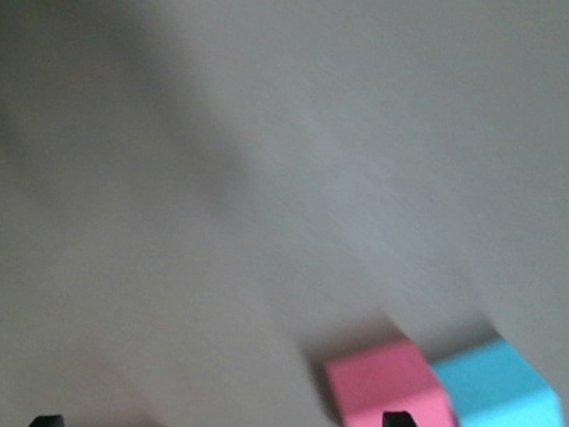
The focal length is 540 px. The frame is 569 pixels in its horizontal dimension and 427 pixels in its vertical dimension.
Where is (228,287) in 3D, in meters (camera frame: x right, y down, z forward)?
(-0.035, 0.047, 0.340)

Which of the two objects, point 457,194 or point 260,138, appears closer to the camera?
point 260,138

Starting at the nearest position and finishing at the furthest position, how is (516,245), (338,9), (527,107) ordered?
(338,9) < (527,107) < (516,245)

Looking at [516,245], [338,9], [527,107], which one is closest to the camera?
[338,9]

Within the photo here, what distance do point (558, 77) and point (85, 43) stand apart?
0.276m

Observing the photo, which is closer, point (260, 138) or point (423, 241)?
point (260, 138)

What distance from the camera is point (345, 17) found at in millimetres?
306

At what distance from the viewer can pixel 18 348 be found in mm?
335

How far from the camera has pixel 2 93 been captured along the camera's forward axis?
0.295 m

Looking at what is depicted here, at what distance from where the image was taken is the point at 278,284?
1.125ft

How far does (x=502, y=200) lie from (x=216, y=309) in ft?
0.637

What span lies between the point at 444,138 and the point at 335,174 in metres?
0.069

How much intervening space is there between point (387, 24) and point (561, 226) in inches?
6.81

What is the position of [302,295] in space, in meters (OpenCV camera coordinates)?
(0.011, 0.053, 0.347)

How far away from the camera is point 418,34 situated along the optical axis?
1.026 ft

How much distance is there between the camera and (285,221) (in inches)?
13.11

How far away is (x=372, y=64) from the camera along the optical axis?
314 mm

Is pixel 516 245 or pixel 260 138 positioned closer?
pixel 260 138

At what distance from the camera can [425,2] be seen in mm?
308

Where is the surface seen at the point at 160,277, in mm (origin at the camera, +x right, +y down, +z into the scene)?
(-78, 40, 334)

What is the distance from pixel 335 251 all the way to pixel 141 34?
0.172 metres

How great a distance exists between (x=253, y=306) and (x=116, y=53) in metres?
0.173

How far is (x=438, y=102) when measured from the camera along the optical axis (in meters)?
0.324
